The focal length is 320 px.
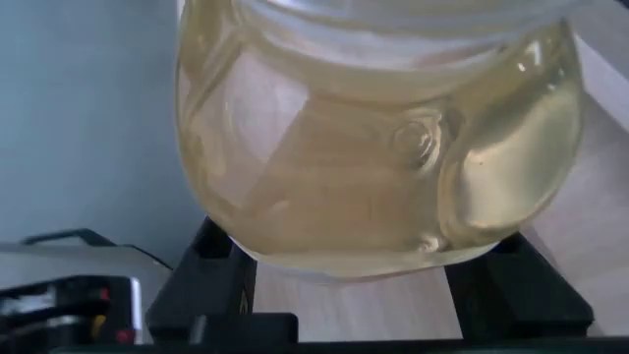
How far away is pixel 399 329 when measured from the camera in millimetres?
363

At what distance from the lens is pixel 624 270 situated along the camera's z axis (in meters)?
0.38

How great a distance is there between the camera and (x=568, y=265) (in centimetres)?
43.2

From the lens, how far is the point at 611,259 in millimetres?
388

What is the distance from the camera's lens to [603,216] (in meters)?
0.40

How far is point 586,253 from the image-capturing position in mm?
412

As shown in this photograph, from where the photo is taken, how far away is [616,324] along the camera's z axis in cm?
38.5
